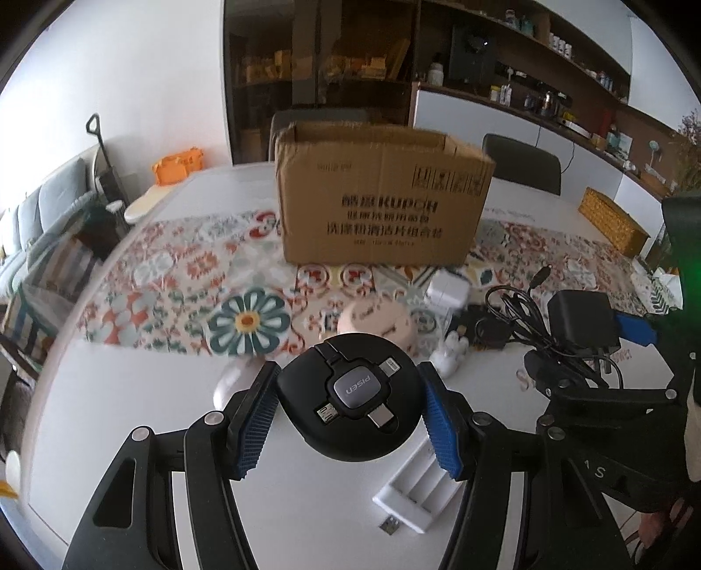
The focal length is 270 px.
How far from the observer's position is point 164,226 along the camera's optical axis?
1.333 feet

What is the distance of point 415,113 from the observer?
2.949 ft

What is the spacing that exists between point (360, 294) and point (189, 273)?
9.05 inches

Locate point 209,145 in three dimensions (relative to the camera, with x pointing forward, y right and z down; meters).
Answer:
(1.297, -0.844, -0.934)

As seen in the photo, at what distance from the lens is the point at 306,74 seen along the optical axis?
880mm

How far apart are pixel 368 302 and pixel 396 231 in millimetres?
104

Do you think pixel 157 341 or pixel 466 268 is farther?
pixel 466 268

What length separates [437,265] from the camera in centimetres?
33.8

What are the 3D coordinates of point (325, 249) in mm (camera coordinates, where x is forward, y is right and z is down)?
(311, -26, -57)

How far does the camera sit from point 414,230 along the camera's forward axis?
30.0cm

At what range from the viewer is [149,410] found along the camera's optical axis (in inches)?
7.25

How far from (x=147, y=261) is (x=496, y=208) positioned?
0.678 metres

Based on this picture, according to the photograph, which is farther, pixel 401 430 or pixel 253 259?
pixel 253 259

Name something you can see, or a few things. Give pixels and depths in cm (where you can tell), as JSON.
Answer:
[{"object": "cardboard box", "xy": [381, 197], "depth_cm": 26.9}, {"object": "round black cable hub", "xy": [350, 399]}, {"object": "white charger", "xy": [446, 289], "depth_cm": 26.9}, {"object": "white table", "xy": [95, 424]}, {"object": "pink round hub", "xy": [376, 319], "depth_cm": 23.0}, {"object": "white ridged tray", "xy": [416, 495], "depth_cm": 15.4}]

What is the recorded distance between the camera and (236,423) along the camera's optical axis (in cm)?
7.4

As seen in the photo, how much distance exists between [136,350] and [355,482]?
25.9cm

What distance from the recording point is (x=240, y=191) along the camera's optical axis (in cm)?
50.0

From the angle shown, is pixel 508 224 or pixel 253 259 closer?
pixel 253 259
